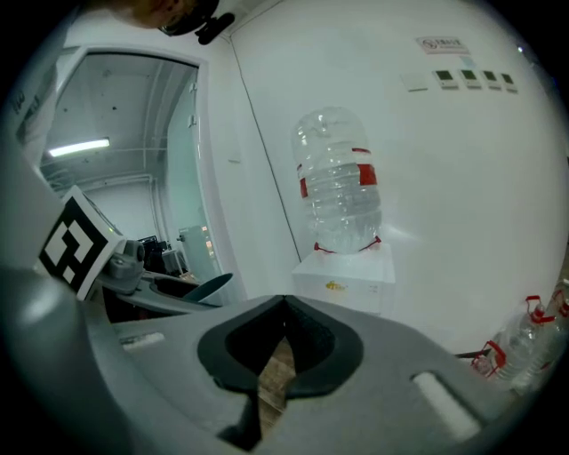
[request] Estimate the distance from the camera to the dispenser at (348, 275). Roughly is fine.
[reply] 323 mm
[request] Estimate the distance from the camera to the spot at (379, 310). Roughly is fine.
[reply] 278 mm
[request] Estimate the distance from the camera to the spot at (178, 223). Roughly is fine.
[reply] 1219 mm
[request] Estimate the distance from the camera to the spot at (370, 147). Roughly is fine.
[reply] 441 mm
